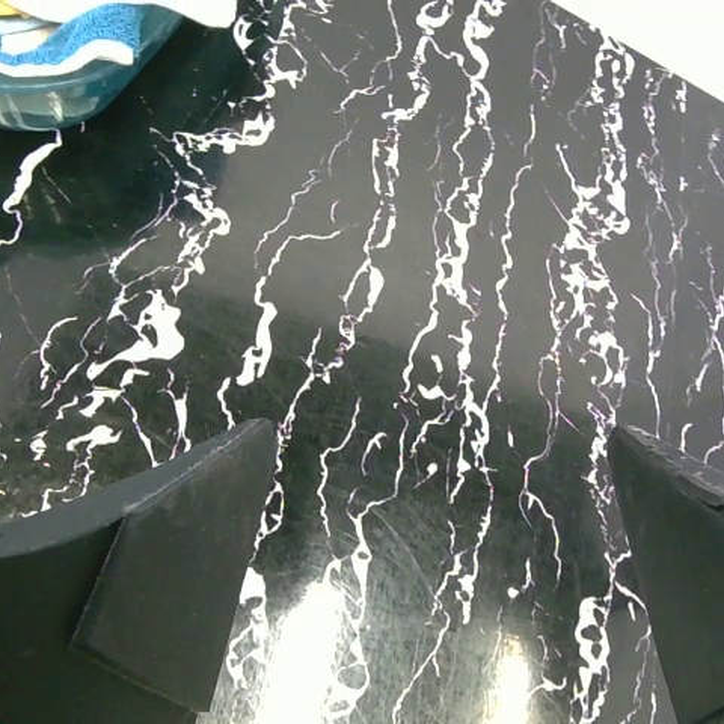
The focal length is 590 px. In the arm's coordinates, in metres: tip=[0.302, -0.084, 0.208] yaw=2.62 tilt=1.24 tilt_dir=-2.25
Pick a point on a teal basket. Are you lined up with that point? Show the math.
Teal basket: at (32, 91)
Going straight down, the gripper lands at: (299, 512)
Error right in the image ~ -0.147 m
Error up in the image ~ 0.172 m
Image right, in the arm's axes = (cos(yaw), sin(yaw)) = (cos(2.62), sin(2.62)) = (-0.867, 0.498)
Image up, in the arm's axes = (-sin(yaw), cos(yaw)) = (-0.498, -0.867)
Move = error right * image right + error up * image up = -0.147 * (-0.867, 0.498) + 0.172 * (-0.498, -0.867) = (0.042, -0.222) m
New position = tip + move = (0.302, -0.084) + (0.042, -0.222) = (0.344, -0.306) m
Distance to move = sqrt(0.042**2 + (-0.222)**2) = 0.226 m
Lined up (within 0.02 m)? 0.226 >= 0.02, so no
